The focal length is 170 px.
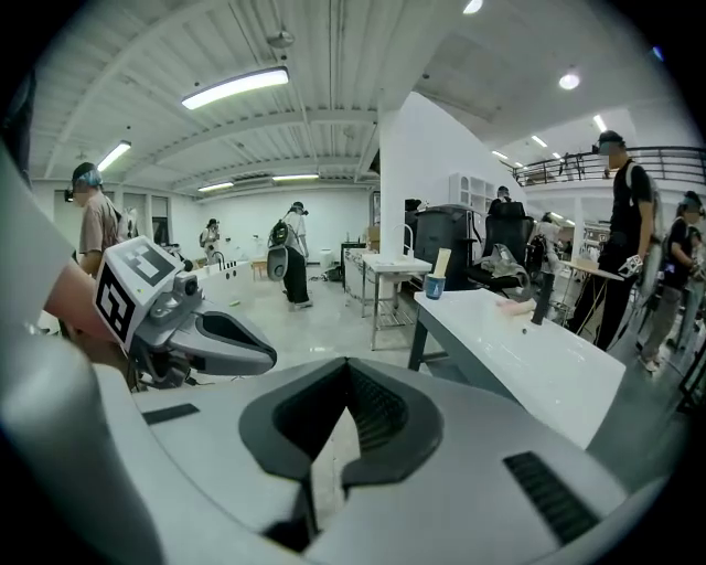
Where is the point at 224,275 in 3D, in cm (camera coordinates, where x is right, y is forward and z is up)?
(-198.3, 224.8, 5.9)

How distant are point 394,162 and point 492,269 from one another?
1598 mm

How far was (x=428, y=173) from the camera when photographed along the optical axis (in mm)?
2485

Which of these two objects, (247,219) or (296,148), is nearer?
(296,148)

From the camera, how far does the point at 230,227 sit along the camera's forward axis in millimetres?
4557

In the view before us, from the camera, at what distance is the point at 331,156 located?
3375mm

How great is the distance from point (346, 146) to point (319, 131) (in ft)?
2.466

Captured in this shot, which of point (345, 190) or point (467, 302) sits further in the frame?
point (345, 190)

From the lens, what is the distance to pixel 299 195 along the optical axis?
4.543 m

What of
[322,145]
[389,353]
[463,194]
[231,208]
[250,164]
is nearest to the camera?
[389,353]

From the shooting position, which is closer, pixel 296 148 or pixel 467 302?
pixel 467 302

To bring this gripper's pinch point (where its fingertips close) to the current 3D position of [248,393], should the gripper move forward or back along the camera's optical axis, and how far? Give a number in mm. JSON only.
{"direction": "back", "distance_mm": 47}

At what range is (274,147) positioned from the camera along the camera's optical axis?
2.734 metres

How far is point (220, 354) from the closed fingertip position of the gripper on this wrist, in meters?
0.115

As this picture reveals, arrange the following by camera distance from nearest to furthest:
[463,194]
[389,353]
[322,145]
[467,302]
1. [467,302]
2. [389,353]
3. [463,194]
4. [322,145]

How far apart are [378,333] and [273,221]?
4603 millimetres

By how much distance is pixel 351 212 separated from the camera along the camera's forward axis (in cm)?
477.1

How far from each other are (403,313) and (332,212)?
3.954 metres

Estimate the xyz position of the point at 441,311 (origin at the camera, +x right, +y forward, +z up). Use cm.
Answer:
(33.1, 56.3, -12.0)

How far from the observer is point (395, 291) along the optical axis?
5.222 feet

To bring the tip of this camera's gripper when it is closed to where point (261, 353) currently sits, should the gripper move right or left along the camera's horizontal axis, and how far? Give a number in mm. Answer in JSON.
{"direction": "left", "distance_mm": 83}

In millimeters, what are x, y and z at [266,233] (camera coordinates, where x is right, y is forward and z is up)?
(-2622, 4742, 1412)

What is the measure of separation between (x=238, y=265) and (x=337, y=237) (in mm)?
2934

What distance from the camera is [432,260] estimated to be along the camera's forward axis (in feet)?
5.360

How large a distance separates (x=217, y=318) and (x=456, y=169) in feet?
12.299

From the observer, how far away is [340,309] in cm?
235.7

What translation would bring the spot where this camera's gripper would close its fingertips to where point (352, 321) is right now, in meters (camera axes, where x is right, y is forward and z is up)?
(0.019, 1.912, -0.471)
